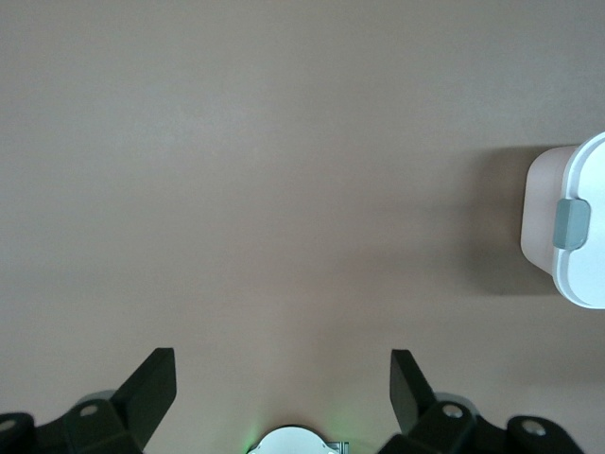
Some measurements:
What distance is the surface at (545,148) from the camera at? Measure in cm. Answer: Roughly 59.4 centimeters
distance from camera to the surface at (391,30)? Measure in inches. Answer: Roughly 22.2 inches
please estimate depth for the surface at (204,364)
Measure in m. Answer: Roughly 0.683 meters
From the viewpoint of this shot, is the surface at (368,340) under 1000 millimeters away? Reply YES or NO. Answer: YES
